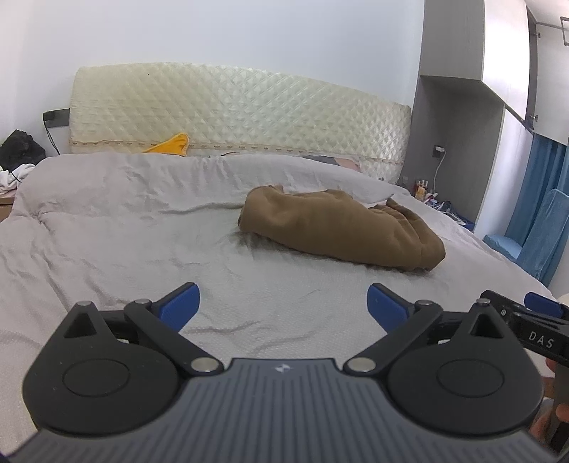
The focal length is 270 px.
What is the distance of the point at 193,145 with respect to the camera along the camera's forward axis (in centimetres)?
117.8

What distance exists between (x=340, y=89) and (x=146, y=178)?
3.577ft

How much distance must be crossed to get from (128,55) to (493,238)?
269.5 centimetres

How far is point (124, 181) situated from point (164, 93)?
504 millimetres

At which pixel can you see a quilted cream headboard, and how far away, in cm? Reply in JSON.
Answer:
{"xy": [235, 114], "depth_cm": 118.6}

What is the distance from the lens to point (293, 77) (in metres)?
1.206

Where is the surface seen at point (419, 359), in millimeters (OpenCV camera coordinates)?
(36, 34, 60)

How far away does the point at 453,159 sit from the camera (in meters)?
1.678

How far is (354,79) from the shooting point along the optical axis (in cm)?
135.8

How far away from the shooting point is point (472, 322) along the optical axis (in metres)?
0.074

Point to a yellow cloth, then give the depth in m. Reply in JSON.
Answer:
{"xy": [171, 144], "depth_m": 1.066}

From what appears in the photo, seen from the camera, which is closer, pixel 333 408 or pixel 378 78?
pixel 333 408

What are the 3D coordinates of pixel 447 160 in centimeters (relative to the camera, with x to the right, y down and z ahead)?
(121.0, -53.9, 172.9)

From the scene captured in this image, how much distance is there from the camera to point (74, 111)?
2.883 ft

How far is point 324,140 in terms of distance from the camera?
1.395m

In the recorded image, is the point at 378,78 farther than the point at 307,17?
Yes

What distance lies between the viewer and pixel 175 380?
0.177ft

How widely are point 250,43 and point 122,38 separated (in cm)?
65.9

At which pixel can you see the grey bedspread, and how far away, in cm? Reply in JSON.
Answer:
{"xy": [125, 228], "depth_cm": 65.6}

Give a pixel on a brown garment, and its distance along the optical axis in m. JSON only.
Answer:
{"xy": [341, 230], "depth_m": 0.567}
